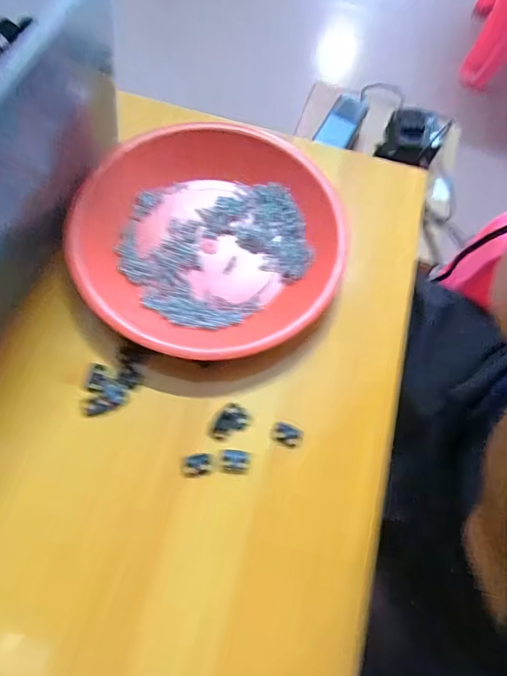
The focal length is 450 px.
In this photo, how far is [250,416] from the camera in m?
0.30

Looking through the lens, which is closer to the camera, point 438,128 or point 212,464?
point 212,464

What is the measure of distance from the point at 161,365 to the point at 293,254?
12.7 centimetres

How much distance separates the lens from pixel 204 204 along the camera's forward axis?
356 mm

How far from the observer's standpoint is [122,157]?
0.34 m

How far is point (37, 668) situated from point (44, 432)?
0.13 m

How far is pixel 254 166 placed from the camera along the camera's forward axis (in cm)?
35.8

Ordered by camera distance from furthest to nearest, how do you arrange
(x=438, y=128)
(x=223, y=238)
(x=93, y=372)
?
(x=438, y=128)
(x=223, y=238)
(x=93, y=372)

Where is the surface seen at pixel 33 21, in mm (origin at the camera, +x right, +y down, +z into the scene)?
(-158, -228, 323)

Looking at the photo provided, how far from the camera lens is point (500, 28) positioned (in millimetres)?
1091

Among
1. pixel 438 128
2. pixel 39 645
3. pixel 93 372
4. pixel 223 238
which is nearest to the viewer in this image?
pixel 39 645

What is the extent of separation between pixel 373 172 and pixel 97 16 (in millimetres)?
240

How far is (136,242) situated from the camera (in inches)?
13.28

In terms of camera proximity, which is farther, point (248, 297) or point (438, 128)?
point (438, 128)

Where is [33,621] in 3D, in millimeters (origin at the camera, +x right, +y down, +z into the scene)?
(-121, 156, 247)

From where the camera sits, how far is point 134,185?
34.8cm

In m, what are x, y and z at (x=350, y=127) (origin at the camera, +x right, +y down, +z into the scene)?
(0.149, -0.324, 0.691)

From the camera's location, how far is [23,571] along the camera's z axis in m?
0.26

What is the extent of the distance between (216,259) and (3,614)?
0.837 ft

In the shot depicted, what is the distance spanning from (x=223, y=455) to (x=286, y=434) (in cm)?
4.3

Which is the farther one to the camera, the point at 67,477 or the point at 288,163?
the point at 288,163

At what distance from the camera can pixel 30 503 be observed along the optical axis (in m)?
0.27

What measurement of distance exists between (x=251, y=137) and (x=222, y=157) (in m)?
0.03
